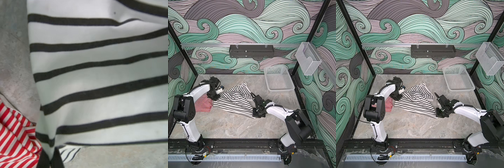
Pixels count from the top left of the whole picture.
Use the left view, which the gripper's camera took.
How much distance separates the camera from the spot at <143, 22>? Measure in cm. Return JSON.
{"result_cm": 11.9}
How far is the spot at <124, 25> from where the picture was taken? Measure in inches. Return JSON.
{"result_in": 4.6}
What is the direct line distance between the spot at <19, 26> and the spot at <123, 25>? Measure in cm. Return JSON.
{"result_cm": 9.8}
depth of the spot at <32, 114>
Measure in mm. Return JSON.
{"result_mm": 153}
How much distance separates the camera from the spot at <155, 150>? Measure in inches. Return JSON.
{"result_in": 8.0}
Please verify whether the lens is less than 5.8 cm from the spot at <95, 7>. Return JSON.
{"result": false}
